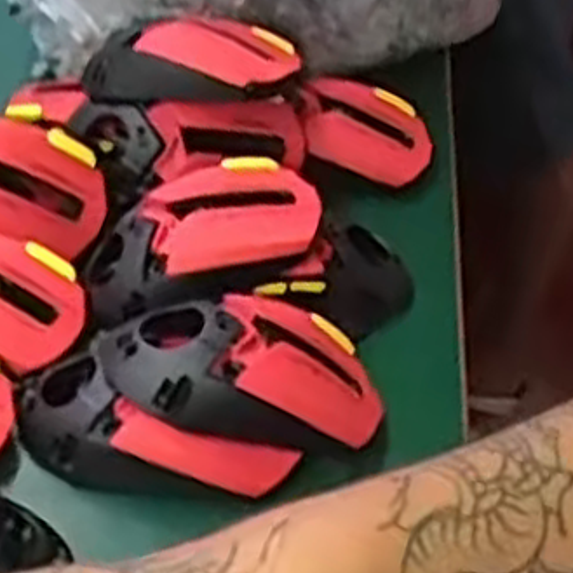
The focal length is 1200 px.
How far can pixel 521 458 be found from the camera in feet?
1.207

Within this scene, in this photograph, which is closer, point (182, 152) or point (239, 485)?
point (239, 485)

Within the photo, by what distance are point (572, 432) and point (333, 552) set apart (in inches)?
3.65

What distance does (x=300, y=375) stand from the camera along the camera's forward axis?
502 millimetres

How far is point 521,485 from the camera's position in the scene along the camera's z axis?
36.0 cm

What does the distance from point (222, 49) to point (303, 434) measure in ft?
0.638

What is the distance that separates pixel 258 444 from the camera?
50.5 centimetres

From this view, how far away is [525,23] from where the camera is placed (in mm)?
1040

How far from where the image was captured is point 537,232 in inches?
52.49

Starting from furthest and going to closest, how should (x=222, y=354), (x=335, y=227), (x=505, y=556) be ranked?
(x=335, y=227)
(x=222, y=354)
(x=505, y=556)

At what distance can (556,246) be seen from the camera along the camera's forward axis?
53.64 inches

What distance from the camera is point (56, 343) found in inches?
21.27

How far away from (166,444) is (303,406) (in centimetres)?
5.7

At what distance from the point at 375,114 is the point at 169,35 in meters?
0.130

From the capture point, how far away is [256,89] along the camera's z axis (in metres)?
0.584

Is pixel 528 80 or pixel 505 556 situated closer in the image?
pixel 505 556

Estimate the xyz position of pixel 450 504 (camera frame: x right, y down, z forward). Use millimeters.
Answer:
(48, 63, 352)

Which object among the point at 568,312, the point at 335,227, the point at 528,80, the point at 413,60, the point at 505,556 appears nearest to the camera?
the point at 505,556

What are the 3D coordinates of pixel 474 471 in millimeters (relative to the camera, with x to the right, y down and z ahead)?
(56, 55, 362)

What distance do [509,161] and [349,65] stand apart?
574 mm

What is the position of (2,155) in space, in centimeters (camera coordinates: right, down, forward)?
(-13.1, -6.1, 57.1)

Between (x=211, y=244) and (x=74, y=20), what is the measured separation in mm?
180

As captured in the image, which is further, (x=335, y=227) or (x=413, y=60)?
(x=413, y=60)
